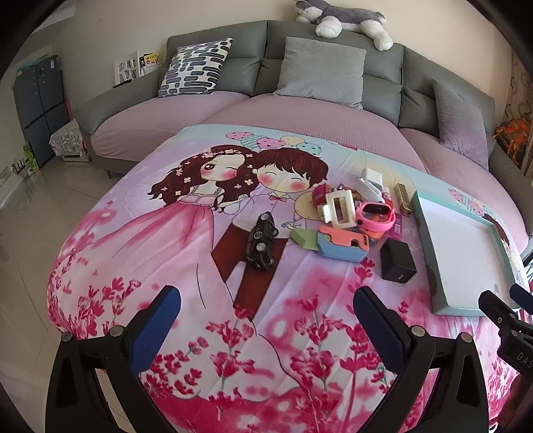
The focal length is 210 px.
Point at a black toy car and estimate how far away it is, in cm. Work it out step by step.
Position in the image: (263, 233)
Edges: (248, 238), (272, 241)
Apparent size = sqrt((272 - 248)^2 + (241 - 238)^2) = 24 px
True size ≈ 2.9 cm
Distance = focal length * true size / apparent size = 210 * 2.9 / 24 = 25.4 cm
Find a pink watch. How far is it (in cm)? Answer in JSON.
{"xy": [383, 212], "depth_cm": 26.9}
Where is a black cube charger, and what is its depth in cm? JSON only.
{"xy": [398, 268], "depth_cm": 20.8}
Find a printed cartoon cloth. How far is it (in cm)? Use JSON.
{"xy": [260, 350], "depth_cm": 17.0}
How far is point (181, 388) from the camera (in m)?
0.135
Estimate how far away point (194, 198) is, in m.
0.311
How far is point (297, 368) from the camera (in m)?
0.158
